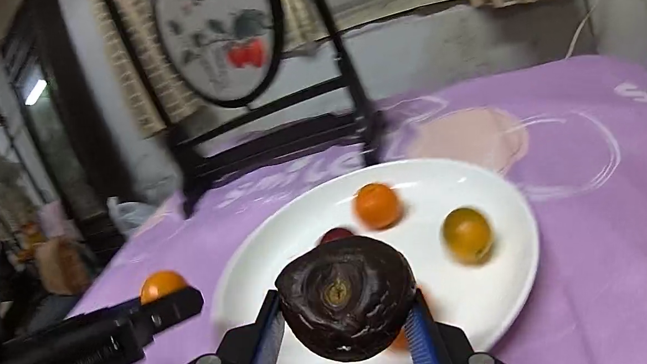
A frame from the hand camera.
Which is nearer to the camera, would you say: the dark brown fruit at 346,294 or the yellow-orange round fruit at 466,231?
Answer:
the dark brown fruit
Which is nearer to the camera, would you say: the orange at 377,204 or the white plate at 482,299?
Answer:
the white plate
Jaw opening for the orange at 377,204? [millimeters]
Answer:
40 millimeters
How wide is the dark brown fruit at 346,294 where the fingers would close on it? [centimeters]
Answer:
4.6 centimeters
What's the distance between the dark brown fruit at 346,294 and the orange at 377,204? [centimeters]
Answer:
19.4 centimeters
